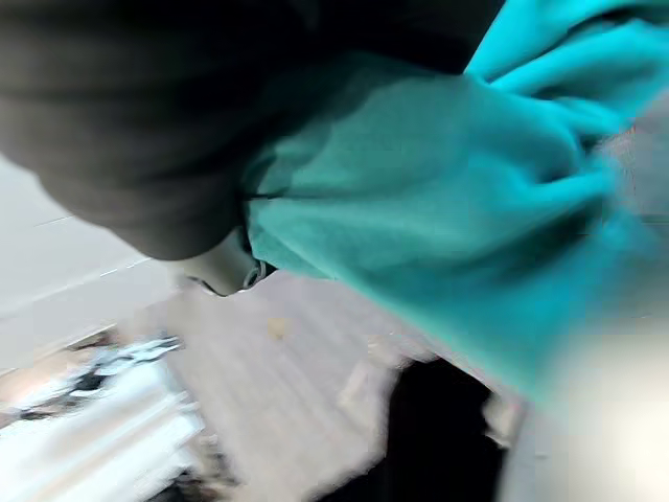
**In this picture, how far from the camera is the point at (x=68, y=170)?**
It's roughly 6.6 centimeters from the lens.

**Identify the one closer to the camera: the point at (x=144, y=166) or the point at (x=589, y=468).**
the point at (x=144, y=166)

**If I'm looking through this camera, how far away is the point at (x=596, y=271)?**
10.0 centimeters.

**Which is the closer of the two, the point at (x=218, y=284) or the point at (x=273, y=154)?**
Going with the point at (x=273, y=154).

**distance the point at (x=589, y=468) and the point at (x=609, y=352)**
I get 7.1 centimeters.

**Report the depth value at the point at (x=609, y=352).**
9.1 centimeters.

